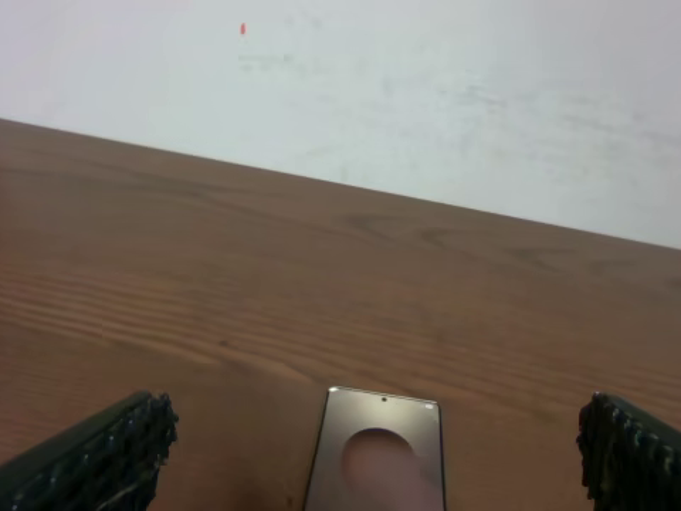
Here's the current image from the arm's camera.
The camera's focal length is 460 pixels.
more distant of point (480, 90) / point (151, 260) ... Point (480, 90).
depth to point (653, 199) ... 22.3 in.
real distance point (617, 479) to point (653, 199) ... 24.0 in.
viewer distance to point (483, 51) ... 20.1 in.
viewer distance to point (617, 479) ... 3.3 in.
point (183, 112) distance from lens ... 23.2 in.
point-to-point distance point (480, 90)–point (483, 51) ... 1.6 in.
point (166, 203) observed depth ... 20.0 in.
